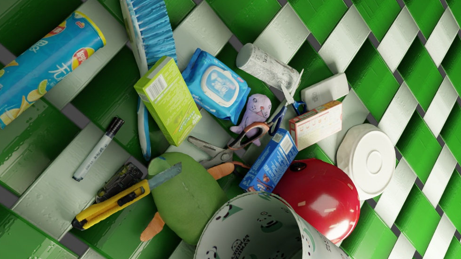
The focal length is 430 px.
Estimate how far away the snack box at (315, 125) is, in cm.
102.7
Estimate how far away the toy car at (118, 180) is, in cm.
76.7
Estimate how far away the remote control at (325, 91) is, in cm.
105.9
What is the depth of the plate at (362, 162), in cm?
113.7
